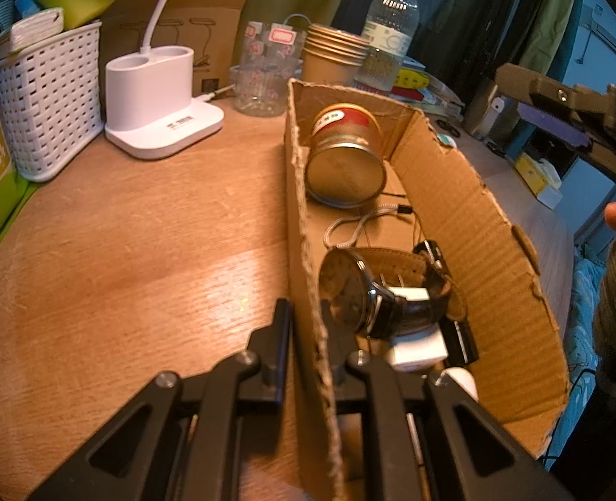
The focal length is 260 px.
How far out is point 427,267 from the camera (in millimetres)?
140

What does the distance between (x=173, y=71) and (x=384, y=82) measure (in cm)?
24.7

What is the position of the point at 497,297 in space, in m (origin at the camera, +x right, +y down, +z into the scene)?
(0.113, 0.029, 0.124)

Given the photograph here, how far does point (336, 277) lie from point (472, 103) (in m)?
0.590

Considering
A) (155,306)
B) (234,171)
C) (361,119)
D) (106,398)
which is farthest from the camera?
(234,171)

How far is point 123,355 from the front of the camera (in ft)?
0.308

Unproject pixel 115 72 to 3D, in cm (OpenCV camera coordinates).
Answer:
(-14.9, -13.9, 12.5)

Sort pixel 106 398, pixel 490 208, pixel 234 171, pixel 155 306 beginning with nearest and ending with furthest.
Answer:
pixel 106 398 → pixel 155 306 → pixel 490 208 → pixel 234 171

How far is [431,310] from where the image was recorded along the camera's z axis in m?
0.109

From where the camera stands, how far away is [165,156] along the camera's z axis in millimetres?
179

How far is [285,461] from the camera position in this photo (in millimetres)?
90

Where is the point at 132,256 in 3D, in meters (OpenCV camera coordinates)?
(-0.100, 0.004, 0.125)

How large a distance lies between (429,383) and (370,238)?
125 millimetres

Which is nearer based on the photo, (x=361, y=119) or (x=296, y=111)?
(x=361, y=119)

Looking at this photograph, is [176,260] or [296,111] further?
[296,111]

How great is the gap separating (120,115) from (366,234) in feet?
0.741

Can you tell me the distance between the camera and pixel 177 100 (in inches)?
7.64

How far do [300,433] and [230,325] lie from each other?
0.063 metres

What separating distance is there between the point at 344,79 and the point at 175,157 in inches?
7.89

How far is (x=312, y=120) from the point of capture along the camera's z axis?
0.209 meters

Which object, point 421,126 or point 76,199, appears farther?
point 421,126

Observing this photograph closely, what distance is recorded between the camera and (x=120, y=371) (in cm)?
8.9

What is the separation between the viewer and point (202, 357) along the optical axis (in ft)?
0.353
